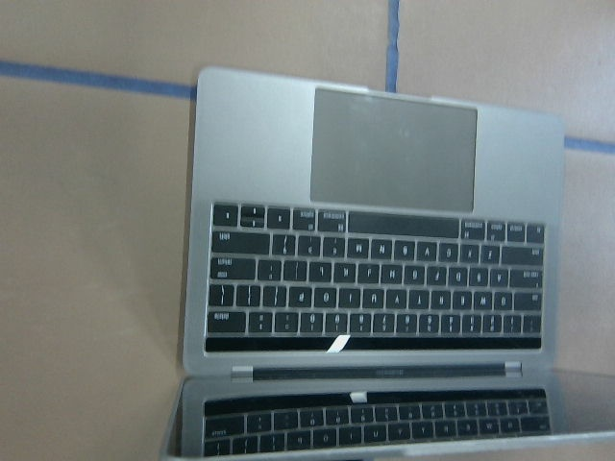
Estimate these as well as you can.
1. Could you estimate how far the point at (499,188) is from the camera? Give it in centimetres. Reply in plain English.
The point at (499,188) has a depth from the camera of 36.6cm.
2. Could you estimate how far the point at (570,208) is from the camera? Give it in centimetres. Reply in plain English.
The point at (570,208) has a depth from the camera of 39.1cm.
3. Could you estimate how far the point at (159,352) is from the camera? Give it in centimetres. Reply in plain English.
The point at (159,352) has a depth from the camera of 31.1cm.
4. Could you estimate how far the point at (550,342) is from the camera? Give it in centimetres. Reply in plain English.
The point at (550,342) has a depth from the camera of 37.6cm.
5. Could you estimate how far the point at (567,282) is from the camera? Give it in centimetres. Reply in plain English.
The point at (567,282) has a depth from the camera of 38.9cm.
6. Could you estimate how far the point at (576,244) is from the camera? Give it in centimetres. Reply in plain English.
The point at (576,244) has a depth from the camera of 39.2cm.
